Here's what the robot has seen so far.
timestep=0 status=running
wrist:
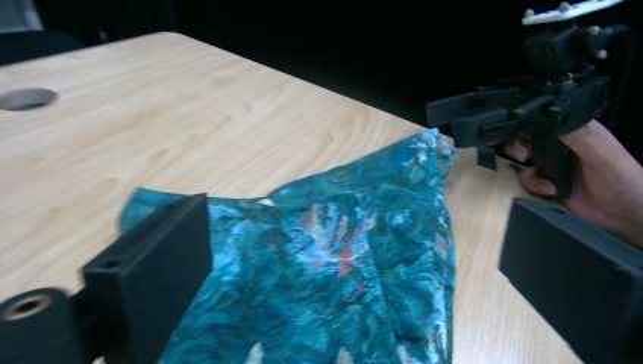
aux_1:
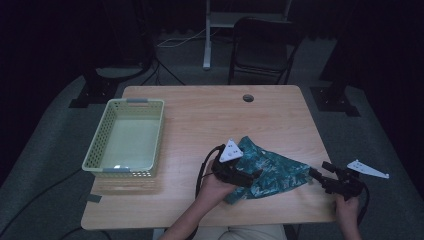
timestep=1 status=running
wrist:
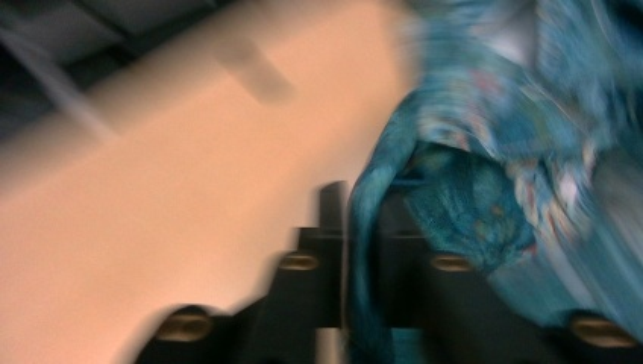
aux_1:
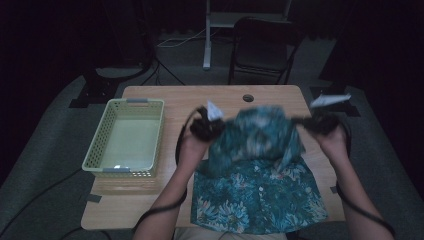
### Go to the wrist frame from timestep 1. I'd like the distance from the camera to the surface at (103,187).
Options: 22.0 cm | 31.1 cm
31.1 cm

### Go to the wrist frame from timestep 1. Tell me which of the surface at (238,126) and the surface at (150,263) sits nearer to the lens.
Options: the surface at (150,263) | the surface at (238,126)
the surface at (150,263)

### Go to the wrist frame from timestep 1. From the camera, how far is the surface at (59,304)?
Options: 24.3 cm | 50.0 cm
24.3 cm

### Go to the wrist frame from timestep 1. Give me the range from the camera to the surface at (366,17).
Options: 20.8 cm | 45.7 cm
45.7 cm

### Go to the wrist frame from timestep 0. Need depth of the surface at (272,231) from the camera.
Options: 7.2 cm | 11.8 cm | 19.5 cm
19.5 cm

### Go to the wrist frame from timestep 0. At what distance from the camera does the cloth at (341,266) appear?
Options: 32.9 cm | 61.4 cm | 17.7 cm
17.7 cm

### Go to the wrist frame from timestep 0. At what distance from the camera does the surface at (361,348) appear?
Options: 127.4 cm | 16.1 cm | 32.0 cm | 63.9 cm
16.1 cm

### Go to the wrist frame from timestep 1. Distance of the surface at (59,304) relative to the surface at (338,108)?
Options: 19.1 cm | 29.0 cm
29.0 cm

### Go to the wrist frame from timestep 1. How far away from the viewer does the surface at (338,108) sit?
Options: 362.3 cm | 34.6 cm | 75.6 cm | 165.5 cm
34.6 cm

